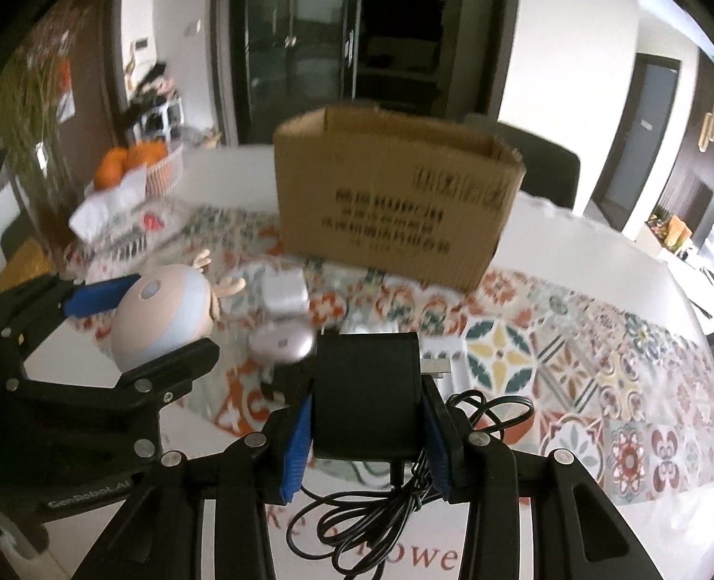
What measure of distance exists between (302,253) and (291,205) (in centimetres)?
6.6

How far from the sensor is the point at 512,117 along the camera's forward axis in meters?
1.031

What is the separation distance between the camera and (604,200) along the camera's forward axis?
2482 mm

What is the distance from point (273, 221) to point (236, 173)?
236 mm

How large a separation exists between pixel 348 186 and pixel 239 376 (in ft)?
0.643

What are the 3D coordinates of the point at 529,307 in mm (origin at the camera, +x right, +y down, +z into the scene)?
(207, 19, 307)

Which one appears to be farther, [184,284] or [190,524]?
[184,284]

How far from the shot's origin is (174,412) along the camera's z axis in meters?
0.207

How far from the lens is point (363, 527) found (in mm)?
81

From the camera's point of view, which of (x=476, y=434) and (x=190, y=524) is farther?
(x=476, y=434)

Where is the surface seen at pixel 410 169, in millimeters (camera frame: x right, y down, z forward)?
(43, -100, 224)

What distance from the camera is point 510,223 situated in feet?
1.435

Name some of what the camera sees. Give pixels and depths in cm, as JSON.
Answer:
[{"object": "white charger block", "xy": [285, 290], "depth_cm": 27.2}, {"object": "patterned tablecloth", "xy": [574, 362], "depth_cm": 25.2}, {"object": "dark chair", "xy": [530, 159], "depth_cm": 62.2}, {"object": "black power adapter", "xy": [365, 390], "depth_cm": 10.3}]

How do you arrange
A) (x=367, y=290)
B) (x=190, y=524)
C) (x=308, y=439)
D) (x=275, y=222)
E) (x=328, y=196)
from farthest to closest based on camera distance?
(x=275, y=222)
(x=367, y=290)
(x=328, y=196)
(x=308, y=439)
(x=190, y=524)

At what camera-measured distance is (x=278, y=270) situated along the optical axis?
33.3cm

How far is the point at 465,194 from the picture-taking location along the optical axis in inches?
8.86

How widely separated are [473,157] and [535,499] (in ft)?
0.741

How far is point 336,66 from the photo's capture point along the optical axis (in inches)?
47.13
